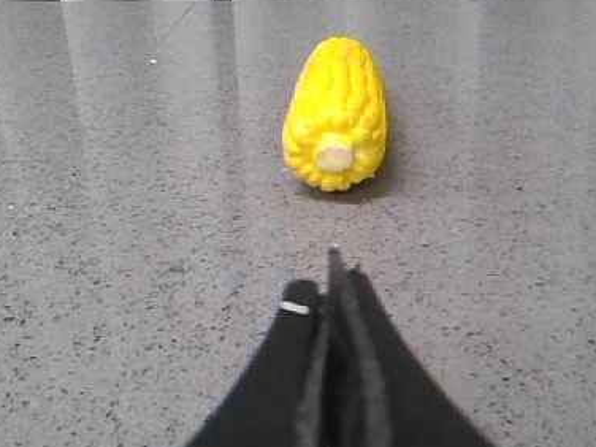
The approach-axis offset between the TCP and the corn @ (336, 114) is 23.9 cm.
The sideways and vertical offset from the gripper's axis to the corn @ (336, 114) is 0.4 cm to the right and 5.1 cm down.
